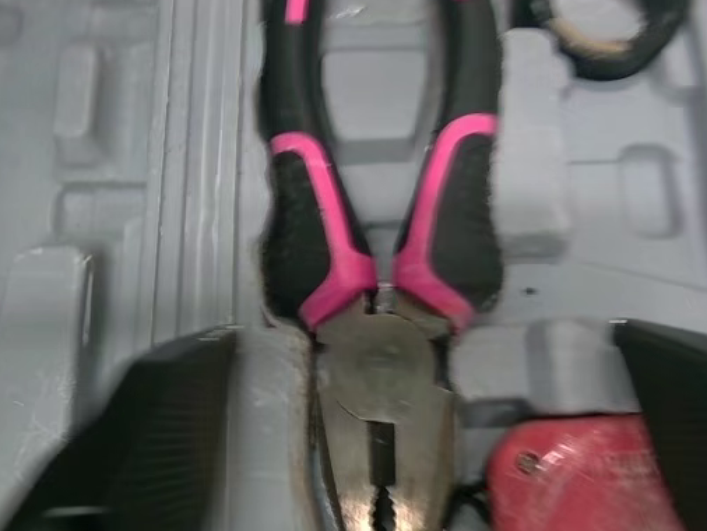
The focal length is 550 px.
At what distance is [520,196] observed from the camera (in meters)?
0.12

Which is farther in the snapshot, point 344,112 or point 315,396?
point 344,112

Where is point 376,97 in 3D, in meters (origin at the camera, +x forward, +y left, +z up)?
(0.138, -0.006, 0.042)

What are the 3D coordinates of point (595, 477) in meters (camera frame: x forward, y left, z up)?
(0.102, -0.046, -0.041)

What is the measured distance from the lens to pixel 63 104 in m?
0.14

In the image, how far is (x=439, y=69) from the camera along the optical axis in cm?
14.1

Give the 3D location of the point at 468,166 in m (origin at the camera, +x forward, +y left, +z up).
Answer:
(0.118, -0.025, 0.021)

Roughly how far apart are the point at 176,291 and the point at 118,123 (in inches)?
1.89

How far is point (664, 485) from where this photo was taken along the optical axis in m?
0.10

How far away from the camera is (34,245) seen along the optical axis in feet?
0.42

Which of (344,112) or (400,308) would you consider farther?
(344,112)

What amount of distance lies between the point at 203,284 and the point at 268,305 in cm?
1.6

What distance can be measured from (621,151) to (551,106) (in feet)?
0.07

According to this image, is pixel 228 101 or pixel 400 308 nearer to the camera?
pixel 400 308

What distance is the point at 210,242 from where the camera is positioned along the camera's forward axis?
12.2 cm

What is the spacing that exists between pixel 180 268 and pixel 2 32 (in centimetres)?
8.6

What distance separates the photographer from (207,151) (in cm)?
12.9

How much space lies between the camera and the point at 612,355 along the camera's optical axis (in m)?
0.11

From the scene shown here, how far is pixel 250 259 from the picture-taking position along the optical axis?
0.12 metres

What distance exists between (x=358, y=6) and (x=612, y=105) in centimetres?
7.1

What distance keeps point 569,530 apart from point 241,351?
0.238ft
